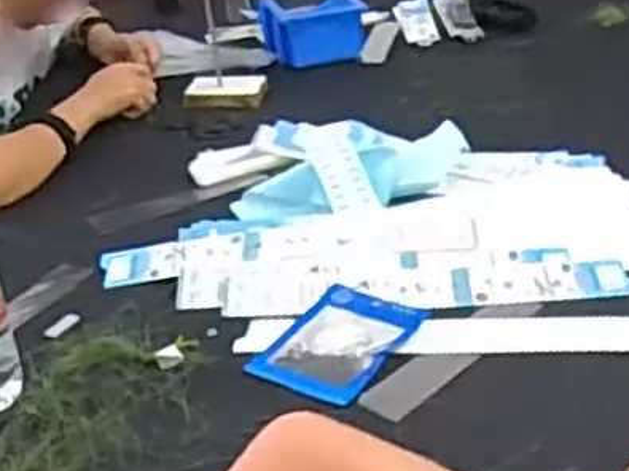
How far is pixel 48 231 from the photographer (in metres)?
1.194

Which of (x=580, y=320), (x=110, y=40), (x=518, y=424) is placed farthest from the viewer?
(x=110, y=40)

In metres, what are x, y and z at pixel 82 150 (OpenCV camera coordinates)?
(-0.301, -0.110, 1.346)

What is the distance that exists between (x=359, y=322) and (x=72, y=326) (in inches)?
10.16

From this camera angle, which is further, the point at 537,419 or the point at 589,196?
the point at 589,196

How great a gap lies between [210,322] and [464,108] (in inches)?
25.93

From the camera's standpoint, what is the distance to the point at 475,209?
102.9 cm

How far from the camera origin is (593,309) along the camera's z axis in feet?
2.995

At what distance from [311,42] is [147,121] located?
0.311m

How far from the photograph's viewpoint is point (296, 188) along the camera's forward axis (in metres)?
1.122

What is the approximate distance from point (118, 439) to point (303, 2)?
1.077m

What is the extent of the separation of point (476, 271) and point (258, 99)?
0.602 m

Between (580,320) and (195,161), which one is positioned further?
(195,161)

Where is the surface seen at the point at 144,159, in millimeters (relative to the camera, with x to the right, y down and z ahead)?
(-218, -97, 1326)

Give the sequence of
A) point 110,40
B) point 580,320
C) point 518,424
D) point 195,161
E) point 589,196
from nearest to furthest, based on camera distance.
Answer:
1. point 518,424
2. point 580,320
3. point 589,196
4. point 195,161
5. point 110,40

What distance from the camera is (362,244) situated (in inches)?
39.12

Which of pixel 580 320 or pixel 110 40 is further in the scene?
pixel 110 40

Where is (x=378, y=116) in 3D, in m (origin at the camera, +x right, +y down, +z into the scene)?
(0.090, -0.167, 1.463)

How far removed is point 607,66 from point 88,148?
0.749m

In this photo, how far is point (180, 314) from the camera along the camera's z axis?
0.936 meters

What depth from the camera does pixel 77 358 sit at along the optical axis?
34.57 inches

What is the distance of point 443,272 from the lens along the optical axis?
95.9 cm

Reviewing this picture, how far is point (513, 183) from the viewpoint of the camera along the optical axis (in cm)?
107.7
